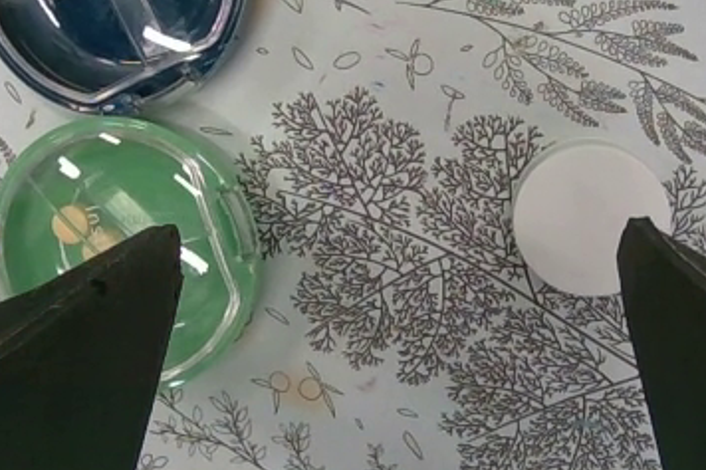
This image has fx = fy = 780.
(1) Relative to my fingertips, how far to the side is the green dish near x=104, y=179? Round it.
Solution: 8 centimetres left
(2) Is the white cap on the gripper's line, within 3.8 centimetres?
Solution: no
(3) would 7 centimetres of forward travel leave the gripper short of the green dish
Solution: no
(4) After going 2 centimetres forward, am I still short of the white cap?
Solution: yes
